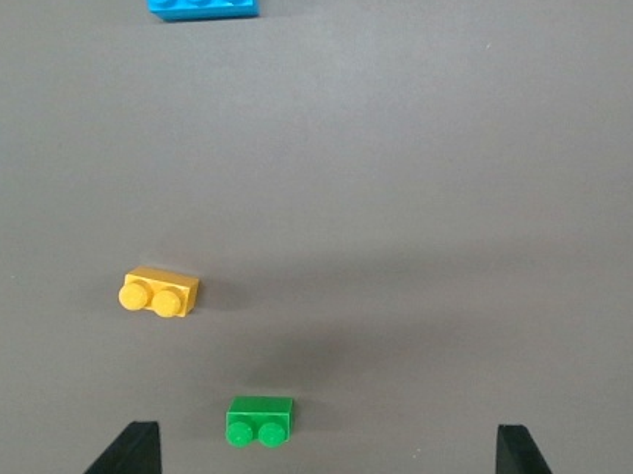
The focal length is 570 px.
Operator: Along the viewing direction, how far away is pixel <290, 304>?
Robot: 23.7in.
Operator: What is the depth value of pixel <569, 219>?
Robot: 22.5in.
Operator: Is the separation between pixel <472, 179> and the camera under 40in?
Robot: Yes.
